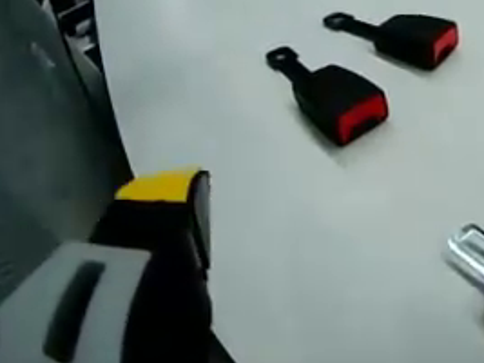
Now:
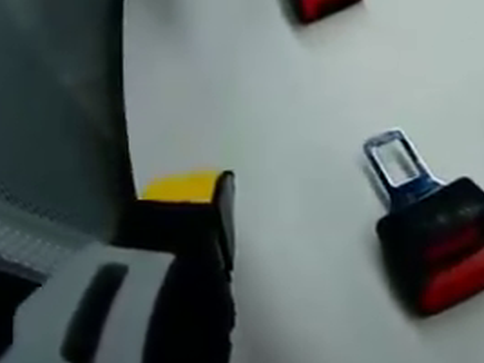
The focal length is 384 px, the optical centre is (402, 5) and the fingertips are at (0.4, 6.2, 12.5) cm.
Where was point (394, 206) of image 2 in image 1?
out of view
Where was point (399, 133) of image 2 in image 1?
[473, 225]
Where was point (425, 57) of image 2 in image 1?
[461, 160]
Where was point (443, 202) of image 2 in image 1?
out of view
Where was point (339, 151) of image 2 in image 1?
[420, 253]
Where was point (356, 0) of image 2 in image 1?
[382, 120]
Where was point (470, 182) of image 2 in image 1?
out of view
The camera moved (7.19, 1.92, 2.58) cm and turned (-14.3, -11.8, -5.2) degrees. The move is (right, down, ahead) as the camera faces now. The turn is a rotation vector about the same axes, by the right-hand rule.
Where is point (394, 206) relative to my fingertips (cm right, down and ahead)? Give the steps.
Match in image 1: out of view, so can't triangulate
Depth ≈ 14.7 cm
Right of the camera ≈ -0.4 cm
Down from the camera ≈ 8.5 cm
Offset = (right, down, depth) - fingertips = (-0.4, 8.5, 14.7) - (0.4, 6.2, 12.5) = (-0.8, 2.3, 2.2) cm
Between the fingers? no
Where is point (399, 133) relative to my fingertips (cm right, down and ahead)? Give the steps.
Match in image 1: (473, 225)
Lens distortion: significant, but it mostly cancels in the depth
Without the rotation = (473, 225) rotated by (14.3, 11.8, 5.2) degrees = (532, 128)
Shift in x = 532 - 399 = 133 px
Pixels from centre = 532 - 402 = 130 px
Depth = (focal length * move right - pixels from centre * move ahead) / shift = (384 * 7.19 - 130 * 2.58) / 133 = (2760.96 - 335.4) / 133 = 2425.56 / 133 = 18.2 cm
Right of the camera ≈ -0.1 cm
Down from the camera ≈ 6.3 cm
Offset = (right, down, depth) - fingertips = (-0.1, 6.3, 18.2) - (0.4, 6.2, 12.5) = (-0.5, 0.1, 5.7) cm
Between the fingers? no
